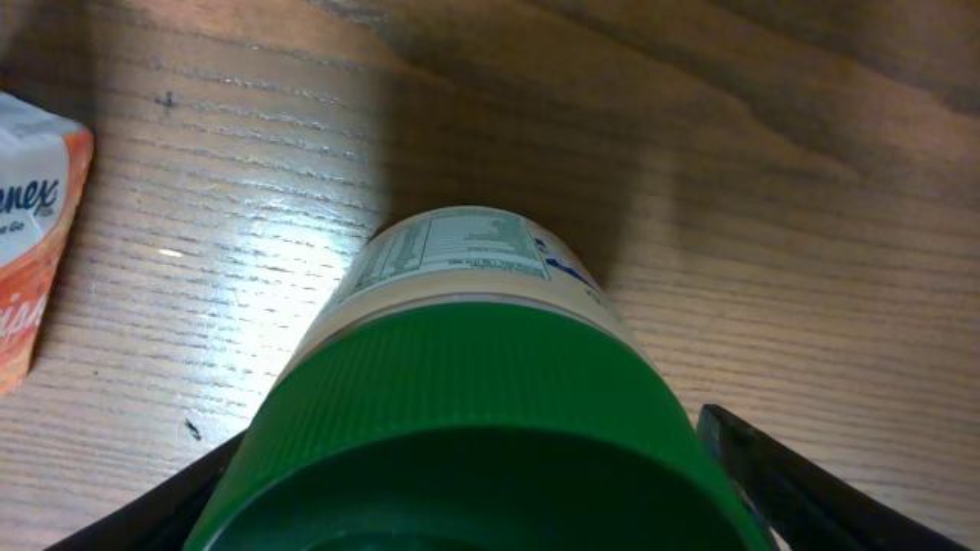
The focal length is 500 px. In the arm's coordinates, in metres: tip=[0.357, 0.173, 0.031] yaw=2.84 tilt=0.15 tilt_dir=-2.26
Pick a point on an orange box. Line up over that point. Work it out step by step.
Orange box: at (46, 143)
Spot straight below the gripper: (476, 359)
Gap right in the image ≈ -0.086 m
Gap up in the image ≈ 0.057 m
Image right, in the arm's axes = (cos(yaw), sin(yaw)) = (cos(2.84), sin(2.84)) = (-0.955, 0.297)
Image up, in the arm's axes = (-sin(yaw), cos(yaw)) = (-0.297, -0.955)
Move = gap right × image right + gap up × image up = -0.086 × (-0.955, 0.297) + 0.057 × (-0.297, -0.955) = (0.065, -0.080) m
New position = tip + move = (0.357, 0.173) + (0.065, -0.080) = (0.422, 0.093) m
Distance to move = √(0.065² + (-0.080)²) = 0.103 m
Lined up before moving (within 0.02 m)? 0.103 ≥ 0.02, so no
